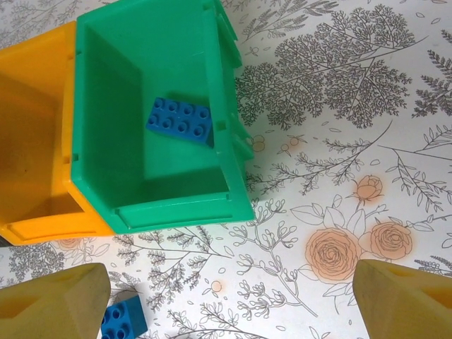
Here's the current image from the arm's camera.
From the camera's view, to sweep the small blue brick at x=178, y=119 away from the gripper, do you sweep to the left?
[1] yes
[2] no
1

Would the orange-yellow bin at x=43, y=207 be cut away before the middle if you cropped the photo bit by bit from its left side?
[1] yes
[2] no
1

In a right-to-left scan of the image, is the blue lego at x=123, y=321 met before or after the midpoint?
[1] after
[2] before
1

